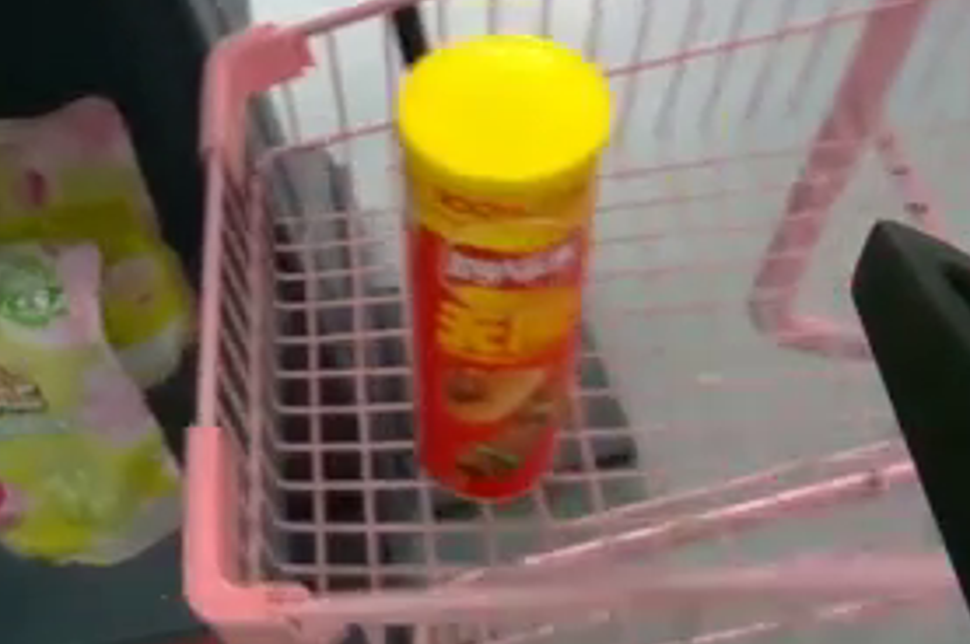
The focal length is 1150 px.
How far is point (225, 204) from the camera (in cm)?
50.9
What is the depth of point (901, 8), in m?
0.594
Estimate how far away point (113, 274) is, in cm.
63.6
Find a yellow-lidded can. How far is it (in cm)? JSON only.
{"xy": [506, 96], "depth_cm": 36.6}
